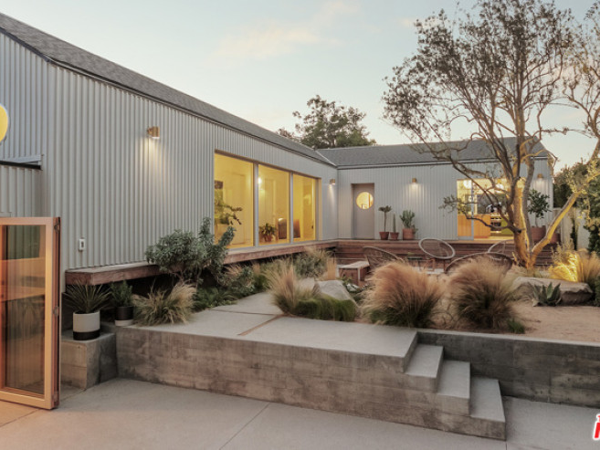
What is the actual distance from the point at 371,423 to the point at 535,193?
9710mm

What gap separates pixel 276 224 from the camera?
378 inches

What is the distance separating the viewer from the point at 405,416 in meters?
3.08

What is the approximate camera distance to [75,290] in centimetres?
443

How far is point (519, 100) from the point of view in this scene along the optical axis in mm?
6574

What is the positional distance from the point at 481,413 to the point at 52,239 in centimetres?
378

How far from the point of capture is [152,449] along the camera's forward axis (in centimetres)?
280

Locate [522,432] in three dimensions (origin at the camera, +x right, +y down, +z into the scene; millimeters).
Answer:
(1663, 1547, 2950)

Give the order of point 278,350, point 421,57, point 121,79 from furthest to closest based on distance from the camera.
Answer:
1. point 421,57
2. point 121,79
3. point 278,350

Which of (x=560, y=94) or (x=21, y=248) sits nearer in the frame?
(x=21, y=248)

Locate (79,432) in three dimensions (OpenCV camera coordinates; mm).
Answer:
(-1677, 1580, 3073)

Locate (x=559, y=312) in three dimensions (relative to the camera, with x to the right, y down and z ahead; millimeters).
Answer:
(3201, 1082, 4871)

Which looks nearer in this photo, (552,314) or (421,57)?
(552,314)

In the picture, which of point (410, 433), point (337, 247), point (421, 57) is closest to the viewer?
point (410, 433)

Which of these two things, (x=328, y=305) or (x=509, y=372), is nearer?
(x=509, y=372)

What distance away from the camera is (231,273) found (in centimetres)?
639

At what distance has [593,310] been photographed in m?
4.92

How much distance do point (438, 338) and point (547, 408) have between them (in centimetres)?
101

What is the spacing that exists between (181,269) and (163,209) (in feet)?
3.66

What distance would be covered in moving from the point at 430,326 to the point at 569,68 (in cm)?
516

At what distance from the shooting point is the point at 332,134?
30.2 meters

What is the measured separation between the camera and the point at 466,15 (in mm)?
6423

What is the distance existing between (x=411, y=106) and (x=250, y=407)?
580cm
